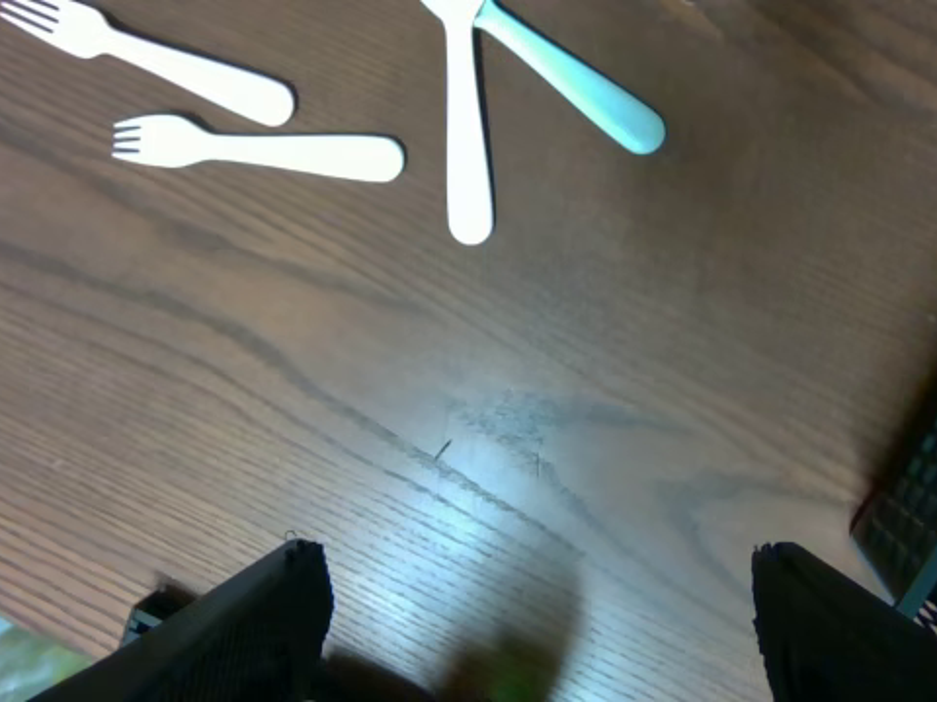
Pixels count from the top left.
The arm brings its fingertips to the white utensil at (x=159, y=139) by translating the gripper 19.9cm to the left, 2.7cm up and 27.8cm forward.
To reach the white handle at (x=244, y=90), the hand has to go left.
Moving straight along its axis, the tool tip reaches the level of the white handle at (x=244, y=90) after 28.2cm.
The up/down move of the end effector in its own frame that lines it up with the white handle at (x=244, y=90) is 5.0cm up.
